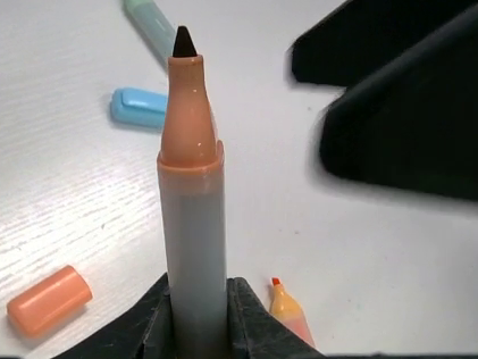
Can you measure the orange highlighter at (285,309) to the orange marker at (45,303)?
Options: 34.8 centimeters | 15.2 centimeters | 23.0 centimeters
15.2 centimeters

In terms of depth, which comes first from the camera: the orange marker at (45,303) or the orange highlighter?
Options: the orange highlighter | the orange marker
the orange marker

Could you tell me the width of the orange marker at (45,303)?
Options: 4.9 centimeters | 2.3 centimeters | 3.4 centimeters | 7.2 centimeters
2.3 centimeters

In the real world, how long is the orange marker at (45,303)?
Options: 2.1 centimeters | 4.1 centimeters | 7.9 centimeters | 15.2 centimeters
4.1 centimeters

